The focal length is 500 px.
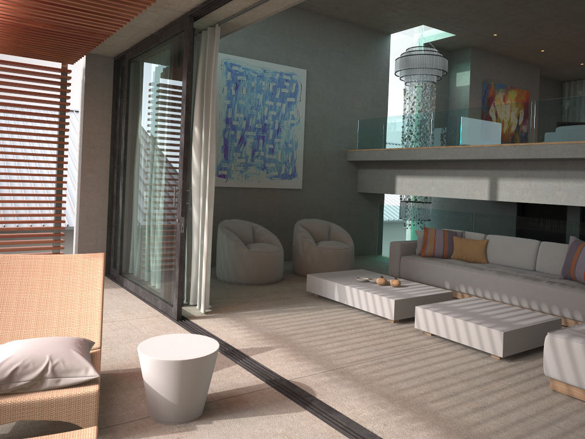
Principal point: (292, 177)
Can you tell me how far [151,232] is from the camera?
550cm

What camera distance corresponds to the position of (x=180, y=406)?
2828 mm

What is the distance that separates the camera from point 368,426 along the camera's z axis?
287 cm

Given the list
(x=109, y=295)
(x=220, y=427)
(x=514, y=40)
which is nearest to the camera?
(x=220, y=427)

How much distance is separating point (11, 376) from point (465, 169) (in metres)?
6.49

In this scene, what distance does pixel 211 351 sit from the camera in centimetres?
292

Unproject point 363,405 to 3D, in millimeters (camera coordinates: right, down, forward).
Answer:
(442, 1420, 3139)

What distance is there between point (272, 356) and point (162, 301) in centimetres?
166

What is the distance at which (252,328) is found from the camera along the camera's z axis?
4.64 meters

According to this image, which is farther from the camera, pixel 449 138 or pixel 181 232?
pixel 449 138

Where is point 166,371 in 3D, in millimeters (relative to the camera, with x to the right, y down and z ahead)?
(-693, 1067, 2775)

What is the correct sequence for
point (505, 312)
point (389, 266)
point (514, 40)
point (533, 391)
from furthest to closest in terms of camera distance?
point (514, 40)
point (389, 266)
point (505, 312)
point (533, 391)

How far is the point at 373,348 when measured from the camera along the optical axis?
4.22 meters

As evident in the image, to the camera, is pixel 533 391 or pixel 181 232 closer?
pixel 533 391

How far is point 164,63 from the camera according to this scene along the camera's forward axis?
536 centimetres

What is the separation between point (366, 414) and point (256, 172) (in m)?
5.43

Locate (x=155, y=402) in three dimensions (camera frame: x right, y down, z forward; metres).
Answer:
(-0.77, 1.27, 2.84)

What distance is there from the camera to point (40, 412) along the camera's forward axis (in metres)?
2.50

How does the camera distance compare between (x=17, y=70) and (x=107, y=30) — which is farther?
(x=17, y=70)

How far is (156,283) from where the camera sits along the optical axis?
5.32m

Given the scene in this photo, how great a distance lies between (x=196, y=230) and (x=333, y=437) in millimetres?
2981

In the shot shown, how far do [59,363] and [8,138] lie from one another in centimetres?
448

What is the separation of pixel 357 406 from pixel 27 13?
167 inches
